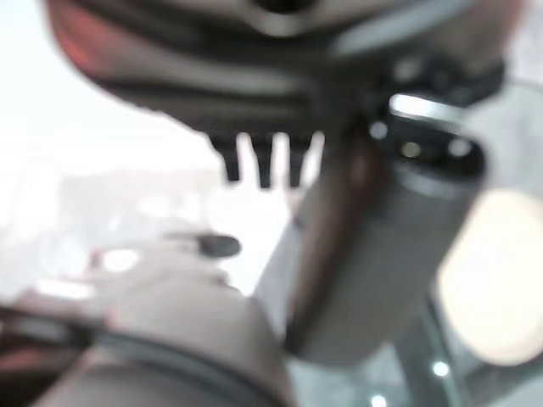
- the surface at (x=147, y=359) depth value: 7 centimeters.
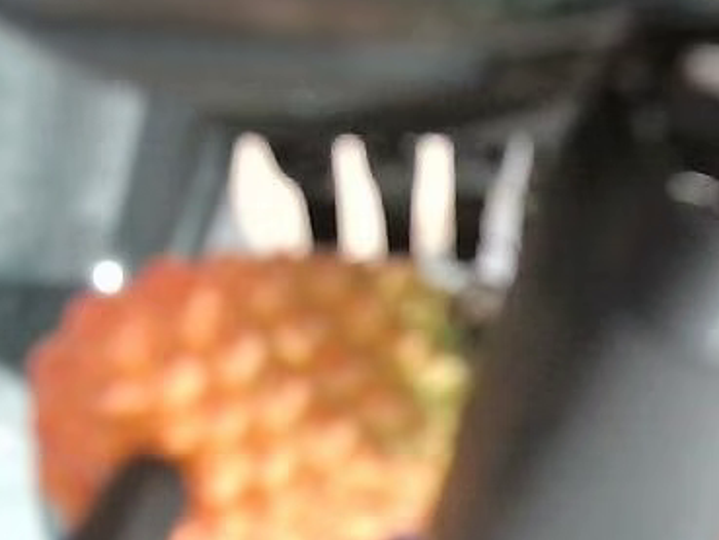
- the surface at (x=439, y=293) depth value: 16 centimeters.
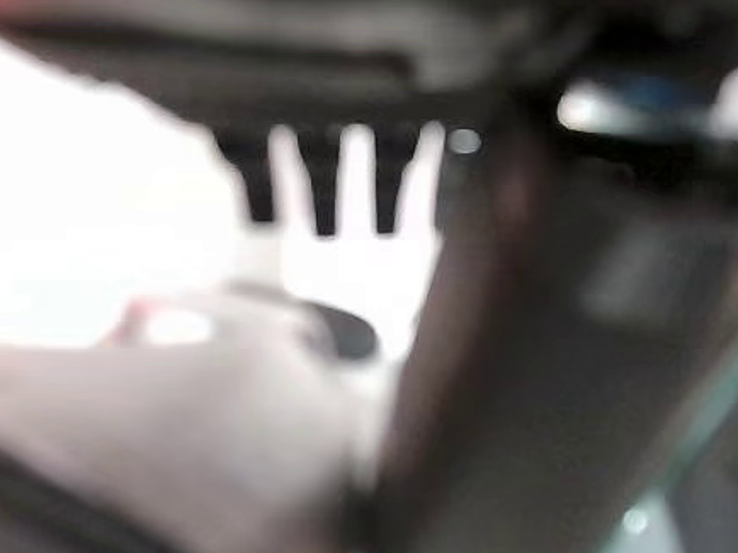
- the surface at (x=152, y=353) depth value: 11 centimeters.
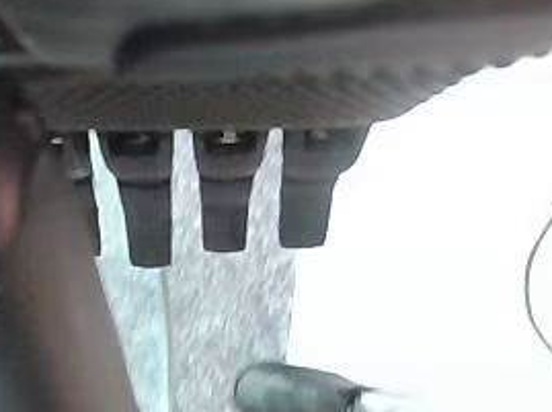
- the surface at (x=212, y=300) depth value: 61 centimeters.
